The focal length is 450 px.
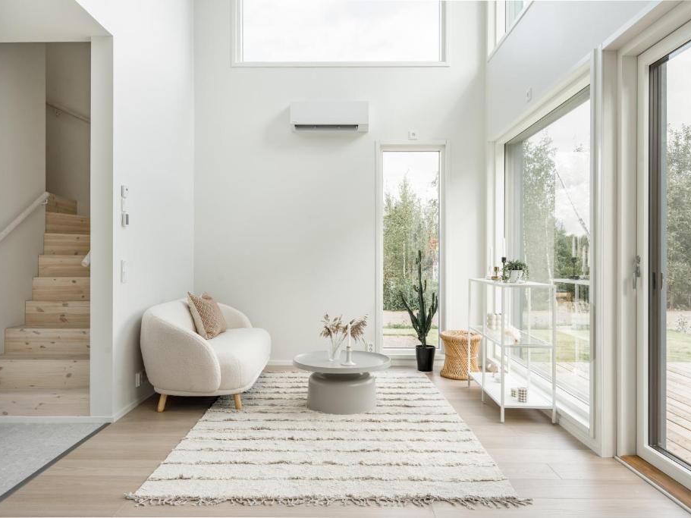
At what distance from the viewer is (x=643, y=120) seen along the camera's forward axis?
91.0 inches

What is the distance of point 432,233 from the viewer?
453 centimetres

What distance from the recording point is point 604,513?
1.83 m

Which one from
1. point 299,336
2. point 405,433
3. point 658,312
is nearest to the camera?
point 658,312

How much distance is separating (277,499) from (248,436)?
0.71 m

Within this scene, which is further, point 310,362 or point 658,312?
point 310,362

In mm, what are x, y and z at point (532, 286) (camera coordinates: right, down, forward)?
(1185, 173, 2874)

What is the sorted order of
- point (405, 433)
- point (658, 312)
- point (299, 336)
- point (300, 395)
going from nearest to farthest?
point (658, 312) → point (405, 433) → point (300, 395) → point (299, 336)

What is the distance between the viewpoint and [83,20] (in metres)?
2.57

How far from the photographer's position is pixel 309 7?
4.56m

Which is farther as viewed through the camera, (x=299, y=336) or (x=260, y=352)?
(x=299, y=336)

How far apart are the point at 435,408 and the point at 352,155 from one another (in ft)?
8.18

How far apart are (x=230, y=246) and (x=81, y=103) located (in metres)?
2.08

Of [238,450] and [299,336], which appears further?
[299,336]

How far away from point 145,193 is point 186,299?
42.6 inches

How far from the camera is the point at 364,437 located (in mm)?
2560

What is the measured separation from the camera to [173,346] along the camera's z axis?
2914mm

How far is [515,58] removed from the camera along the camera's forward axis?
3634mm

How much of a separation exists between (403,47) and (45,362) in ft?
13.5

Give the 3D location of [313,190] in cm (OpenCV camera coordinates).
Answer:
(-31, -67, 441)

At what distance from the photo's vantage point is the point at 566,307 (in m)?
3.08

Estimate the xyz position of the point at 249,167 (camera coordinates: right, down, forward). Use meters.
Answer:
(-0.94, -0.90, 4.41)

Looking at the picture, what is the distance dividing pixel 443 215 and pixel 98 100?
3.08m
